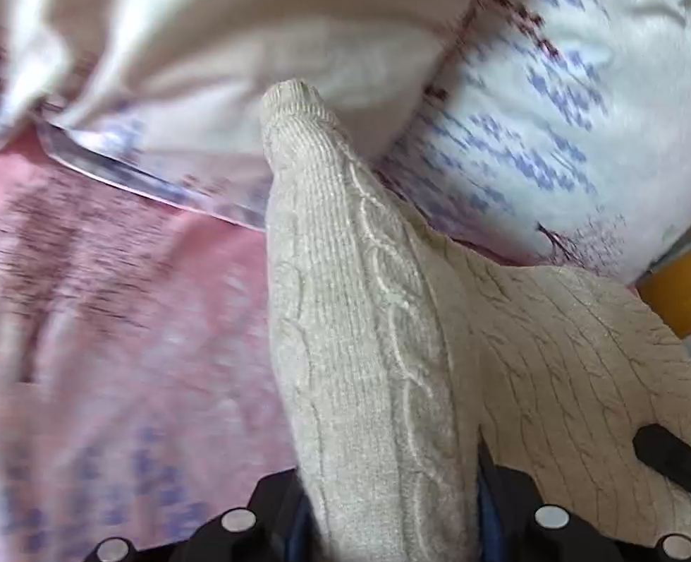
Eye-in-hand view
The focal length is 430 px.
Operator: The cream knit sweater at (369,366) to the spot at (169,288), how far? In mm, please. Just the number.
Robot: 143
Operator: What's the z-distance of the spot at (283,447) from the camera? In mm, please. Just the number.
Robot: 181
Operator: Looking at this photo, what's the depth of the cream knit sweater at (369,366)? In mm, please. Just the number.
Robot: 95
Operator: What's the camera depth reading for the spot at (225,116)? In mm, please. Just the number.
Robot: 187
